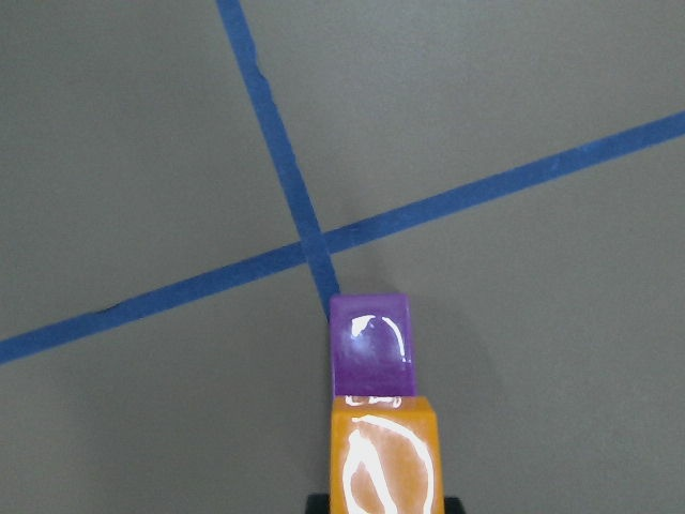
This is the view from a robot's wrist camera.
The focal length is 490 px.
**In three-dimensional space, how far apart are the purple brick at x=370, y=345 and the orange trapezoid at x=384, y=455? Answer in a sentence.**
Between the purple brick at x=370, y=345 and the orange trapezoid at x=384, y=455, the distance is 5.2 cm.

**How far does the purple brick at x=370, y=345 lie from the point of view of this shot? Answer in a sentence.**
The z-distance from the camera to the purple brick at x=370, y=345 is 18.9 cm.

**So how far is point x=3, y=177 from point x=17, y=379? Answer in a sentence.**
In the real scene, point x=3, y=177 and point x=17, y=379 are separated by 9.2 cm, point to point.

